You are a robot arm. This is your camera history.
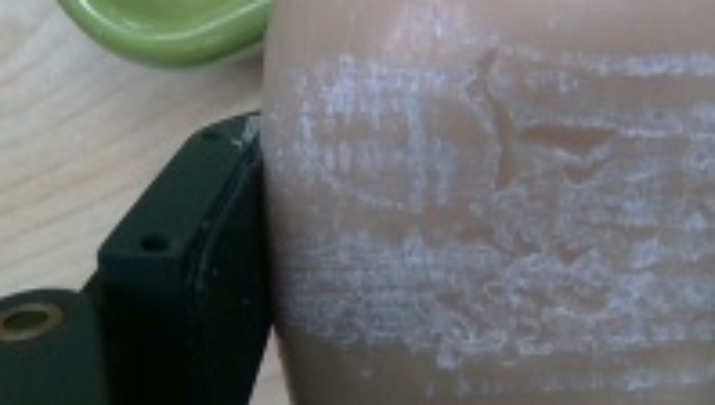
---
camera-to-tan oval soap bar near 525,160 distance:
63 millimeters.
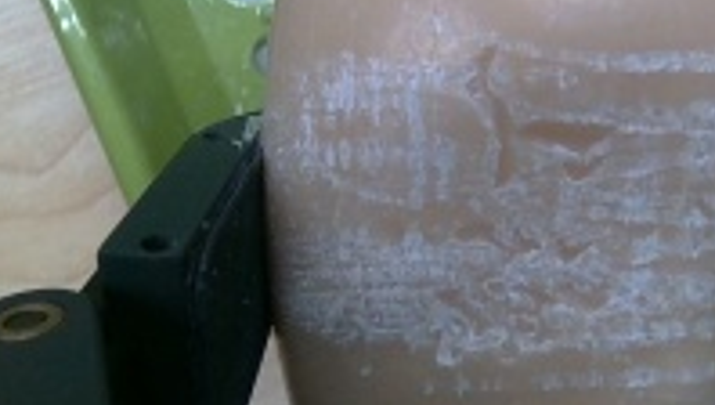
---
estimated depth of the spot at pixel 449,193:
65 millimeters.
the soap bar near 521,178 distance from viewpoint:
63 millimeters.
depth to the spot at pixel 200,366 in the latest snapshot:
68 millimeters.
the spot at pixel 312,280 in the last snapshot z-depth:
73 millimeters.
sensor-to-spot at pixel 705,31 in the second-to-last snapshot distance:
61 millimeters.
